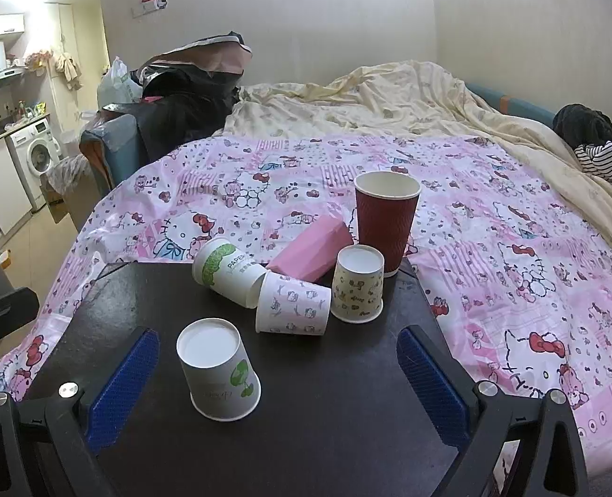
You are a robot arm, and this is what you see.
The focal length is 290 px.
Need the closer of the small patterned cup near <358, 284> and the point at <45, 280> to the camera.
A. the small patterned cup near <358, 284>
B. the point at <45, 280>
A

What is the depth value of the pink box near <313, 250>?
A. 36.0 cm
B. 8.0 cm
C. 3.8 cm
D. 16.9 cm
A

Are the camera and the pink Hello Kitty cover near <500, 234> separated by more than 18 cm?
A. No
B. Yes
B

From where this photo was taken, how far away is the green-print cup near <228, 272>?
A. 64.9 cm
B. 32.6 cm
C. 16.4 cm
B

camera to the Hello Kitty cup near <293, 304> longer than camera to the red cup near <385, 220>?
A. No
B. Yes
A

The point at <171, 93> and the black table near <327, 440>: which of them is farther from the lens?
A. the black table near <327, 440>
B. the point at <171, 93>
B

